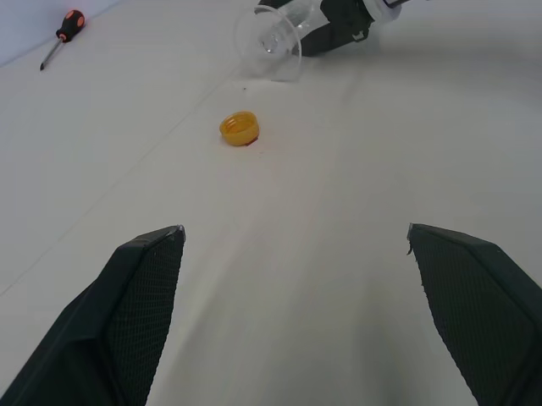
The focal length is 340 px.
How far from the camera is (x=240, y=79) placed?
0.343m

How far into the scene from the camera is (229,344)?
0.168 metres

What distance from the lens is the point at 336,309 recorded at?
0.167m

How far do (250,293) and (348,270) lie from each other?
5.5 cm

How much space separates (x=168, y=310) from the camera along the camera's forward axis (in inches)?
3.46

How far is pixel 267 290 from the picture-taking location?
7.22 inches

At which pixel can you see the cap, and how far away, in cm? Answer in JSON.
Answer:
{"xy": [240, 128], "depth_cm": 28.5}

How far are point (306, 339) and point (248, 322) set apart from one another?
3.2 cm

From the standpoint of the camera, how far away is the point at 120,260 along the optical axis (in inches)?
2.81

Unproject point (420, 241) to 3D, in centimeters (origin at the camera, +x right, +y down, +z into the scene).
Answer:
(4.4, 1.1, 9.6)

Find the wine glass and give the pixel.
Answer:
(268,41)

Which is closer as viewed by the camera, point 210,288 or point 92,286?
point 92,286

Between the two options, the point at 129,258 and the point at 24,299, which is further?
the point at 24,299

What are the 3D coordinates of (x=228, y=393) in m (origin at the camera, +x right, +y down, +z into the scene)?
(-0.019, 0.086, 0.152)

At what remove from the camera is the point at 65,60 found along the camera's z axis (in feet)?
1.527

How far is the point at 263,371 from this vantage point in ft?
0.512

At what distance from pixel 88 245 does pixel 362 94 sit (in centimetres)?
24.7

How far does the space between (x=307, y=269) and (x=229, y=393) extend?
73 mm

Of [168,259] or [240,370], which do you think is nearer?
[168,259]
